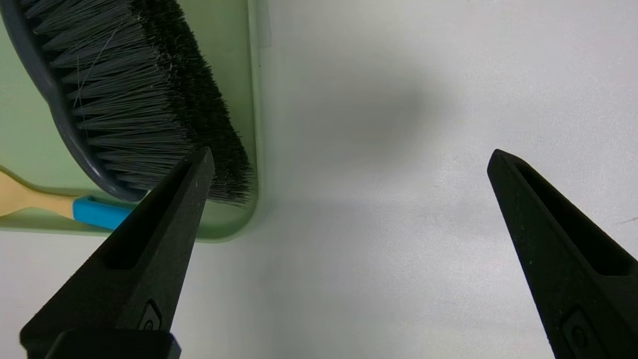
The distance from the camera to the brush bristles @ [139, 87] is 158 millimetres.
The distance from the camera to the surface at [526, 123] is 187 millimetres.
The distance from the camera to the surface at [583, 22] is 175 millimetres.
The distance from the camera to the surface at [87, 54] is 163 millimetres.
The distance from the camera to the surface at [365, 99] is 197 millimetres.
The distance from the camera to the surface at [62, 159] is 231 millimetres.
